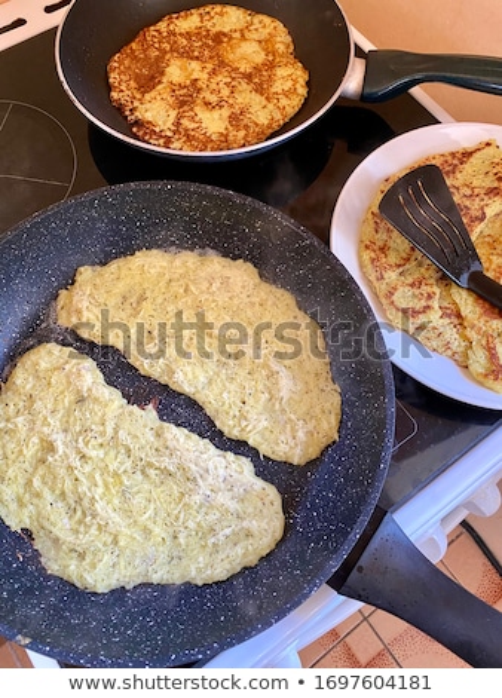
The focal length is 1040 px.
[request] Length of the potato pancake near (214, 345)? Answer in a sentence.
[reply] The object referred to as the potato pancake near (214, 345) is roughly 18.5 cm long.
